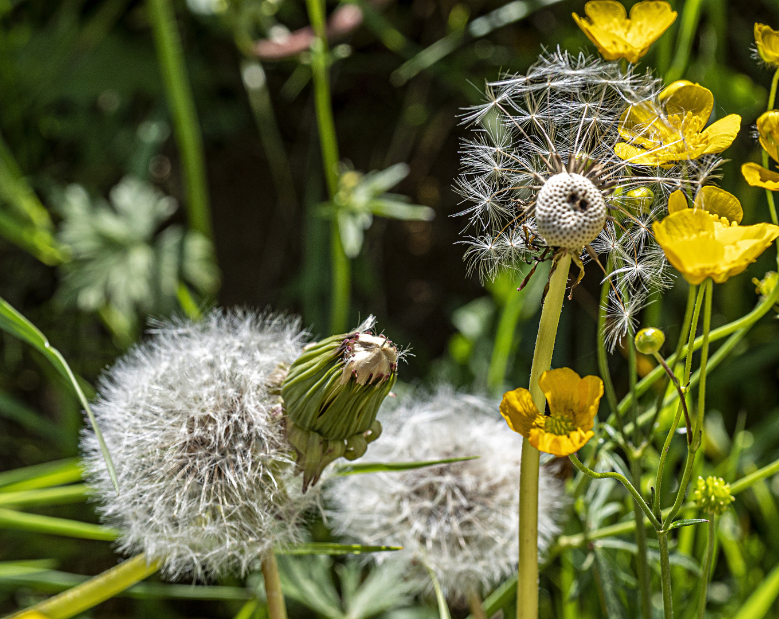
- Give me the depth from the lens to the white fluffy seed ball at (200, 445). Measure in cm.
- 19.6 centimeters
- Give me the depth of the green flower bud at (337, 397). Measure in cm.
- 17.9 centimeters
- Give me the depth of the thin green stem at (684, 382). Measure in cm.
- 16.7 centimeters
